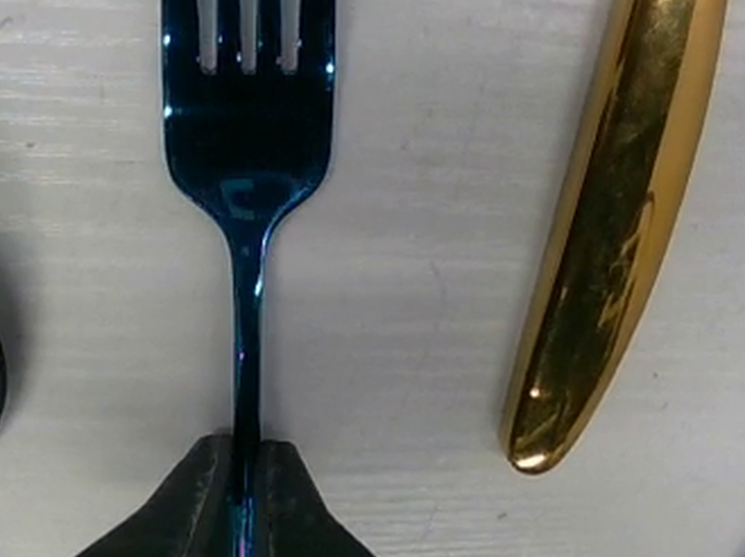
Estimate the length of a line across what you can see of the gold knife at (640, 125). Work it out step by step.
True size ~ 1.7 cm
Edges: (586, 108), (696, 144)
Apparent size = sqrt((696 - 586)**2 + (144 - 108)**2) = 116 px
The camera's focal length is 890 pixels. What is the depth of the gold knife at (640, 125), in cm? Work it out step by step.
Distance from the camera = focal length * true size / apparent size = 890 * 1.7 / 116 = 13.0 cm
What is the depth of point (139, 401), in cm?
14.4
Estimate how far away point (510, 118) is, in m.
0.128
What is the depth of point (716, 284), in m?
0.142
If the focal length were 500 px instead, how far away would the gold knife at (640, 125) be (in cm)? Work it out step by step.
Distance from the camera = focal length * true size / apparent size = 500 * 1.7 / 116 = 7.3 cm
